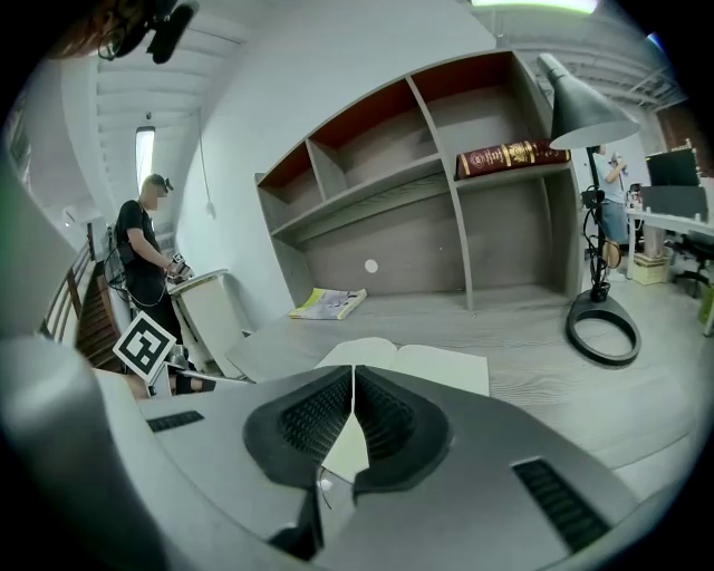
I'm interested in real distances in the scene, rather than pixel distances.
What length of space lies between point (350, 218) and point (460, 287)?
16.19 inches

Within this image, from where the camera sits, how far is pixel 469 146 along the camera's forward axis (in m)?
0.310

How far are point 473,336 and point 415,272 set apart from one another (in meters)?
0.287

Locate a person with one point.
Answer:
(151, 251)

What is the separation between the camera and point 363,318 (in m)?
0.477

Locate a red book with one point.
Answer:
(508, 155)

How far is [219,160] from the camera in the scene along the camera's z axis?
908mm

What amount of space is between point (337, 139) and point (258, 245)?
2.565ft

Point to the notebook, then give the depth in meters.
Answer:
[430, 365], 0.242 meters

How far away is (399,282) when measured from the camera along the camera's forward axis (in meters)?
0.563

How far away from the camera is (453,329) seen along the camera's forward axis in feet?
1.012

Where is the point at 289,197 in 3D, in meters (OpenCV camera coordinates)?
(-0.295, -0.372, 0.662)

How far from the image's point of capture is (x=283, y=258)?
25.72 inches

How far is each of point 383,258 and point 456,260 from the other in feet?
0.761

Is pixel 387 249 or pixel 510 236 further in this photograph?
pixel 387 249

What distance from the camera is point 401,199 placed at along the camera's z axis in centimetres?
44.2

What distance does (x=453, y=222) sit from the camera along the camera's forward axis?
408 mm

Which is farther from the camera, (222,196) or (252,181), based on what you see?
(222,196)

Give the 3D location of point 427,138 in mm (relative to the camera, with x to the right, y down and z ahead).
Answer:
(191, -390, 354)

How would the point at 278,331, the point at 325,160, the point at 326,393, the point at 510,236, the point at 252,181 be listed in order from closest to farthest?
1. the point at 326,393
2. the point at 510,236
3. the point at 325,160
4. the point at 278,331
5. the point at 252,181
